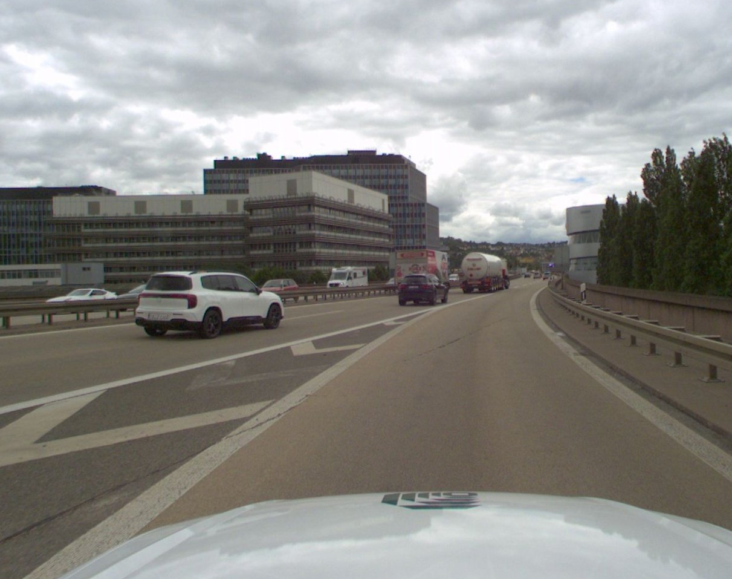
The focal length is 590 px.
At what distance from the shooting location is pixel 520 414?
643 cm

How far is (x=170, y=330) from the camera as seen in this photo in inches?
542

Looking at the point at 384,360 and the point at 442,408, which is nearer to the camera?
the point at 442,408

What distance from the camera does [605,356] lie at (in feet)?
34.0

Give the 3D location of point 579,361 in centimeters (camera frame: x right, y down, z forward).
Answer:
(392, 130, 1039)

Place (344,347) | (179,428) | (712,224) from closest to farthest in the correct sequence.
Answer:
(179,428) < (344,347) < (712,224)

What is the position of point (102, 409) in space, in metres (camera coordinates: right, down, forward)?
(-3.00, 1.37, 7.16)

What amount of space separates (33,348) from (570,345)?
37.8 feet

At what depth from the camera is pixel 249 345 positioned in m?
13.5

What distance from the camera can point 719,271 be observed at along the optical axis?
41.1m

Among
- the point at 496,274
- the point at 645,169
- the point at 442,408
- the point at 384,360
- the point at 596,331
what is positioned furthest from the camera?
the point at 645,169

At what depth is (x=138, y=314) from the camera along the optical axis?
13.5m

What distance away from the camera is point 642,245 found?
71582mm

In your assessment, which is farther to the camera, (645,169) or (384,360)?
(645,169)

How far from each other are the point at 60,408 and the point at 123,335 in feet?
25.0

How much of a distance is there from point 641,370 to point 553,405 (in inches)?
105

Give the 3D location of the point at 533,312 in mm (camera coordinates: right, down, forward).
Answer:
(6743, 923, 22869)

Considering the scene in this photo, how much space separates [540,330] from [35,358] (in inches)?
466

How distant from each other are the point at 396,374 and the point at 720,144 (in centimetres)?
4457

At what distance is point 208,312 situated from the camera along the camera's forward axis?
15.0m

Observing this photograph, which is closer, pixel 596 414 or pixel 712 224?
pixel 596 414

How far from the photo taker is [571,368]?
959 centimetres

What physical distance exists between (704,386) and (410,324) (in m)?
11.7
